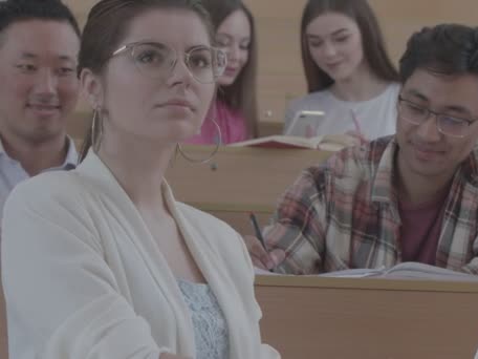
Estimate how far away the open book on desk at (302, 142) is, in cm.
295.0
